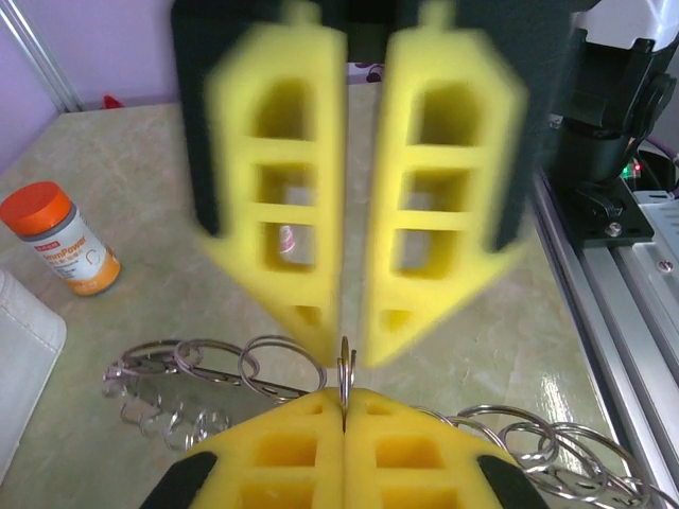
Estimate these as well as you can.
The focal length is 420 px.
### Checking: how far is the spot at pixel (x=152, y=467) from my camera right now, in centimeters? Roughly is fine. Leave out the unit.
30

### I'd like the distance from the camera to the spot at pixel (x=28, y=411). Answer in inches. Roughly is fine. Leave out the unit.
13

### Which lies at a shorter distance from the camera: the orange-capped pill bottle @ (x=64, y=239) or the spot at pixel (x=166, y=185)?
orange-capped pill bottle @ (x=64, y=239)

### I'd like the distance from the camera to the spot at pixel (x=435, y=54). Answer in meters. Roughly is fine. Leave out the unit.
0.06

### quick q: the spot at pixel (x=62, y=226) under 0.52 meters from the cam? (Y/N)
Y

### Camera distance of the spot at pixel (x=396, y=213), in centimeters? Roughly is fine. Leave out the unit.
7

